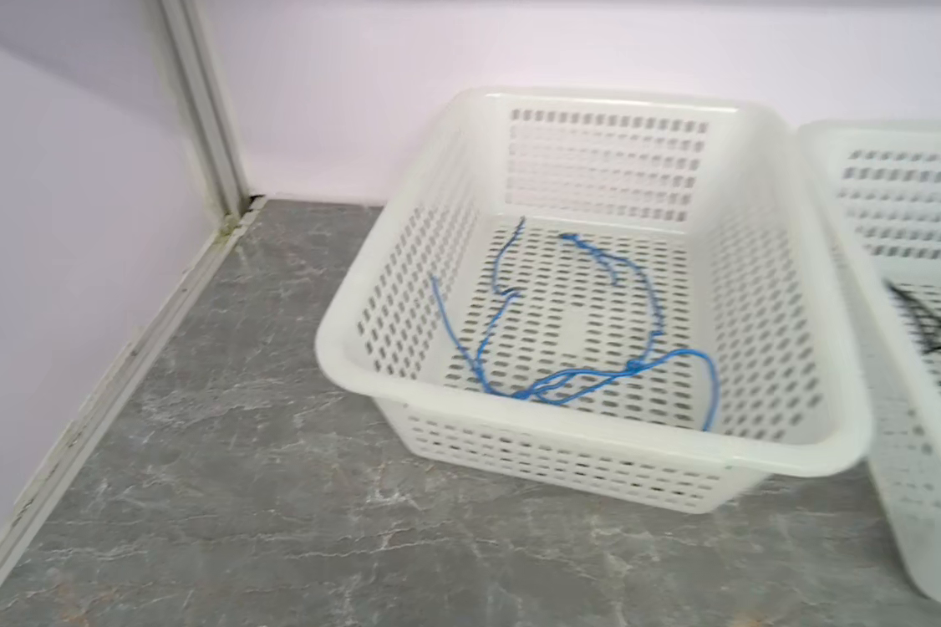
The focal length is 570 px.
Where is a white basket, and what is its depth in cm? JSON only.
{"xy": [668, 179], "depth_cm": 49.1}
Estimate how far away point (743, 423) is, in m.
0.330
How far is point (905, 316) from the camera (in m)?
0.429
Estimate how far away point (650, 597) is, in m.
0.307
